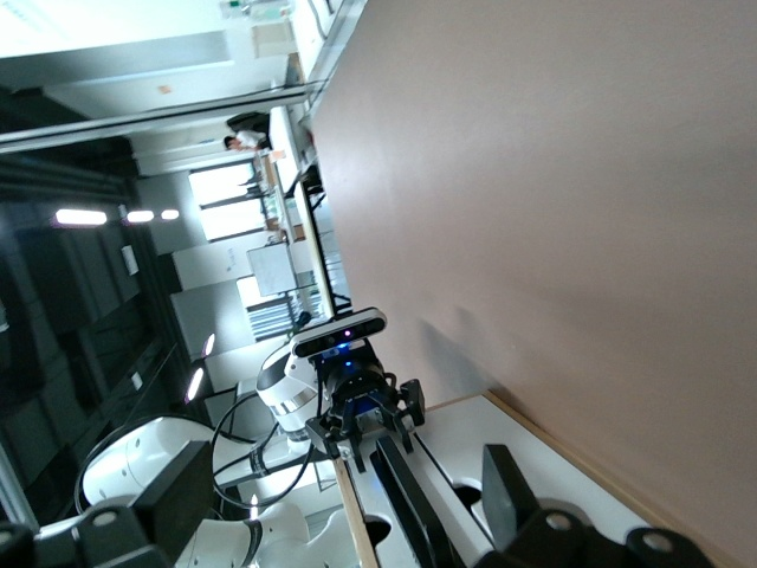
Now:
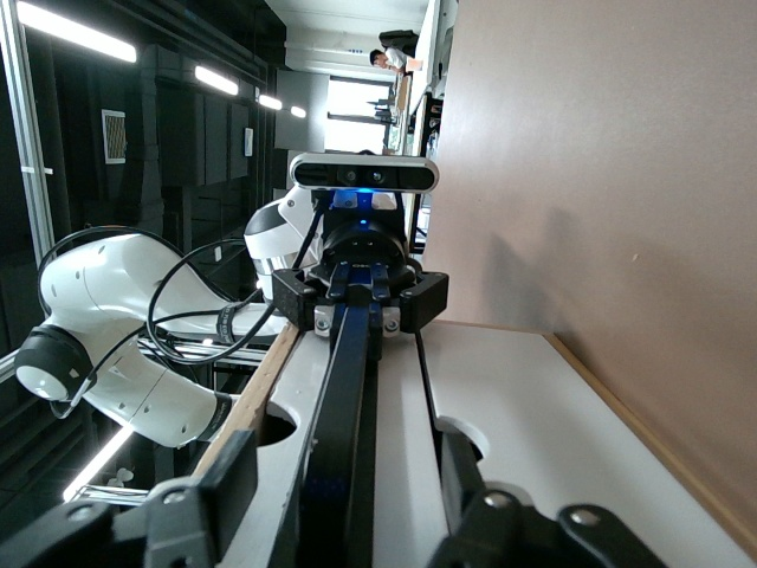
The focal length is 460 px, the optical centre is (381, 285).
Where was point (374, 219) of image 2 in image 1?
[354, 358]
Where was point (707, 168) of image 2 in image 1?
[528, 303]
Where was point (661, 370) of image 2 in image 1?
[549, 404]
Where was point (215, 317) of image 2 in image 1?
[247, 461]
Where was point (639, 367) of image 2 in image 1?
[539, 404]
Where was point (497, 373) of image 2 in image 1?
[470, 438]
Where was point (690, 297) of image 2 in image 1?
[546, 367]
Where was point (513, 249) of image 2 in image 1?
[439, 330]
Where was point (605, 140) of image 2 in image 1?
[472, 272]
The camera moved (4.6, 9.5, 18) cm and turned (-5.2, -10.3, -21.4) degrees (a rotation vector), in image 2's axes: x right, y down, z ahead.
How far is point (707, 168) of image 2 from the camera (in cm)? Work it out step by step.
In image 1: (528, 303)
Lens distortion: small
Corrected for the turn = (528, 303) rotated by (5.2, 10.3, 21.4) degrees = (612, 334)
Disparity in y = 334 - 168 = 166 px
Pixels from centre = 334 - 285 = 49 px
Depth = (focal length * move down - pixels from centre * move ahead) / disparity = (460 * 9.5 - 49 * 18) / 166 = (4370 - 882) / 166 = 3488 / 166 = 21.0 cm
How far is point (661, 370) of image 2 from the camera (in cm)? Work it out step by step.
In image 1: (549, 404)
Lens distortion: small
Corrected for the turn = (549, 404) rotated by (5.2, 10.3, 21.4) degrees = (590, 439)
Disparity in x = 590 - 661 = -71 px
Pixels from centre = 590 - 381 = 209 px
Depth = (focal length * move right - pixels from centre * move ahead) / disparity = (460 * 4.6 - 209 * 18) / (-71) = (2116 - 3762) / (-71) = -1646 / (-71) = 23.2 cm
